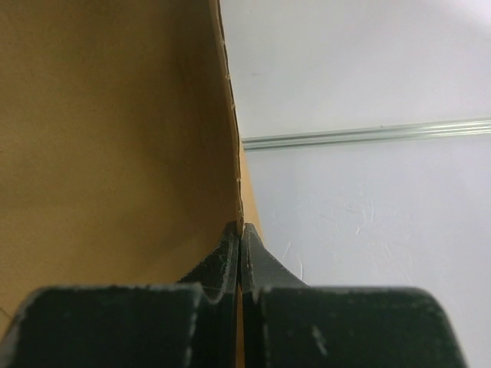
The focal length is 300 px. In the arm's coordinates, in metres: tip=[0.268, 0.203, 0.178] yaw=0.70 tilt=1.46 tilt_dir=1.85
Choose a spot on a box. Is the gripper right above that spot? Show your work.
Box: pixel (123, 176)
Spot straight below the gripper: (85, 233)
Offset right in the image ≈ -0.005 m, ignoring height (the point only appears right of the landing spot because of the viewpoint)
Offset up in the image ≈ 0.029 m
Image right, in the arm's axes = (cos(yaw), sin(yaw)) = (cos(0.70), sin(0.70)) = (0.765, 0.644)
Image up, in the arm's axes = (-sin(yaw), cos(yaw)) = (-0.644, 0.765)
Move = offset right · image right + offset up · image up = -0.005 · (0.765, 0.644) + 0.029 · (-0.644, 0.765) = (-0.023, 0.019) m
Target = tip + move = (0.268, 0.203) + (-0.023, 0.019) = (0.245, 0.222) m
Length of the move = √((-0.023)² + 0.019²) = 0.030 m
Lined up (within 0.02 m)? 0.030 ≥ 0.02, so no
